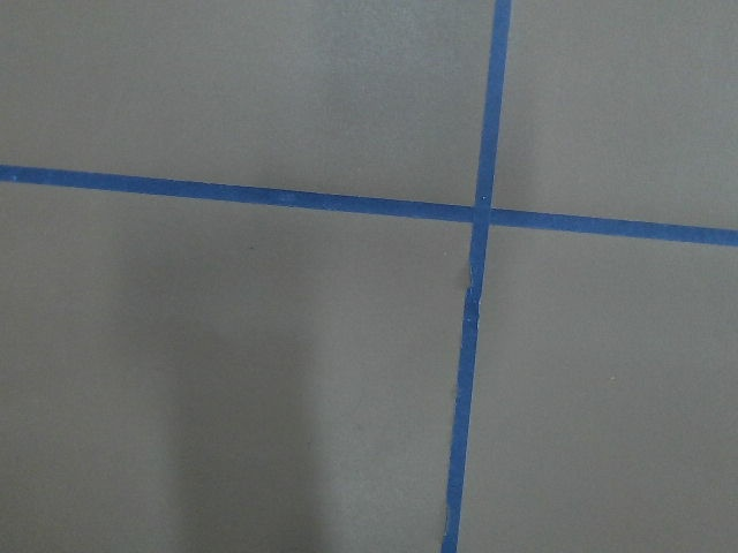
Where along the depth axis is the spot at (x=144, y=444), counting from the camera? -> ~333 millimeters
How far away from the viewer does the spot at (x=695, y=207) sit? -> ~331 millimeters
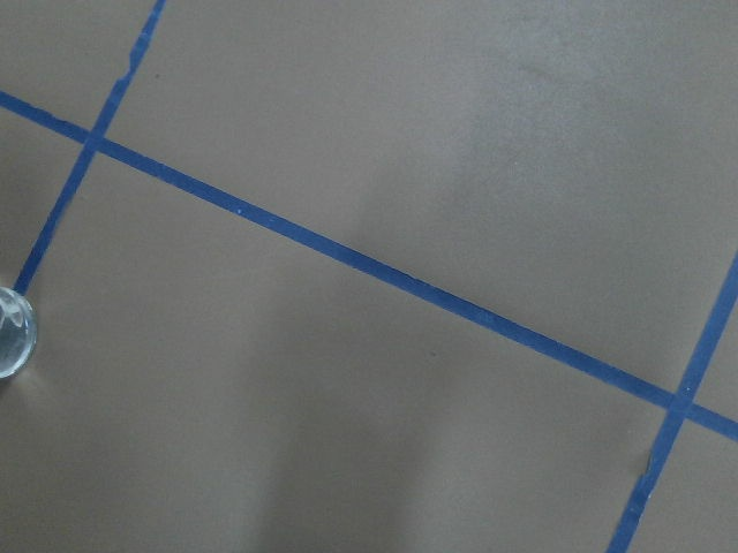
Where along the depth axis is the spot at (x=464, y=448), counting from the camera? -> ~317 millimeters
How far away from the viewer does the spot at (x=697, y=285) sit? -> ~311 millimeters
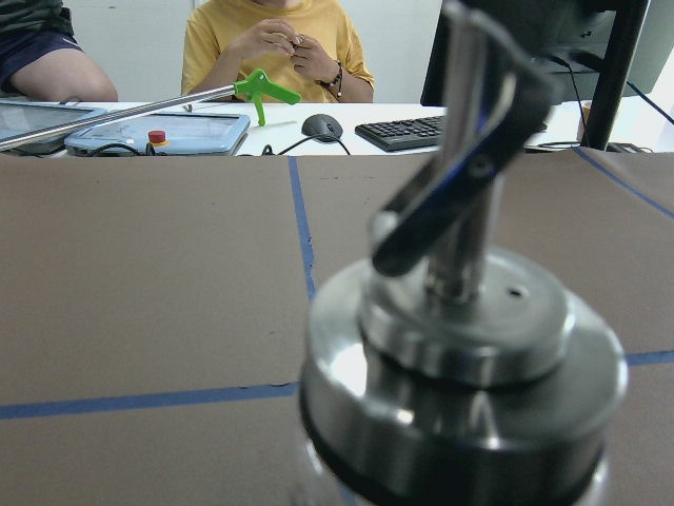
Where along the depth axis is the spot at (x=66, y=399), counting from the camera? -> ~272 millimeters
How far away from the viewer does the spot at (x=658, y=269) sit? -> ~429 millimeters
